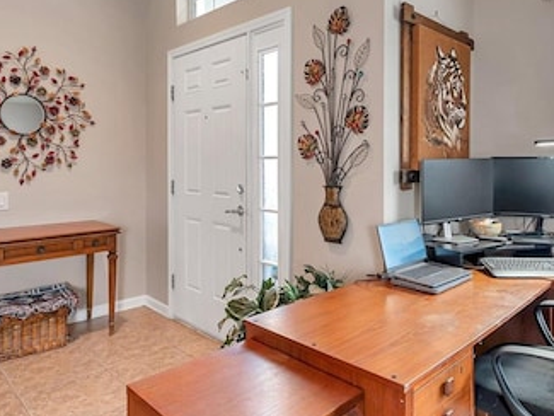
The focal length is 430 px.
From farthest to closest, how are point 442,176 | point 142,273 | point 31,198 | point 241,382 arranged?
point 142,273, point 31,198, point 442,176, point 241,382

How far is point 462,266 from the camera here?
2071 mm

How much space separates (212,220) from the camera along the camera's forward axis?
3177 mm

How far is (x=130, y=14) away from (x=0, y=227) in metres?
1.98

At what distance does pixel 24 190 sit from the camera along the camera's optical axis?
3267 mm

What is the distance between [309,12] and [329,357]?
1860 mm

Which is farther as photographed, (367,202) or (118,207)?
(118,207)

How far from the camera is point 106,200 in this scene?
367 cm

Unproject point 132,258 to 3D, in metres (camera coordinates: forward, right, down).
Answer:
(3.85, -1.24, 0.41)

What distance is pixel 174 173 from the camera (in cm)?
352

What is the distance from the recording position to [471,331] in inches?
54.1

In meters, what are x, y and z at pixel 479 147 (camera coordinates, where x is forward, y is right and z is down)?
(2.74, 1.31, -0.40)

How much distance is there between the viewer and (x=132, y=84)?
12.1 feet

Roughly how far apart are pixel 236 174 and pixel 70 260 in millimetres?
1583

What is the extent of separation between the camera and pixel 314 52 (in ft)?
7.63

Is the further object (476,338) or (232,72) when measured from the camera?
(232,72)

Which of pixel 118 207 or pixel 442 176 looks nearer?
pixel 442 176

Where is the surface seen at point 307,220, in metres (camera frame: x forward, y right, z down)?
(2.47, 0.18, 0.06)

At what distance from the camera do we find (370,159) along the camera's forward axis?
2.10 m

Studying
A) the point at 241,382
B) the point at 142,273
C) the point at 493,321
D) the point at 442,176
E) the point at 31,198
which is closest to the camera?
the point at 241,382

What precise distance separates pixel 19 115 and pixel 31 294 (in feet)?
4.20

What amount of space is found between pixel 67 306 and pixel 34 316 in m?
0.20

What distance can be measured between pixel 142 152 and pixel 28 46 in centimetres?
117
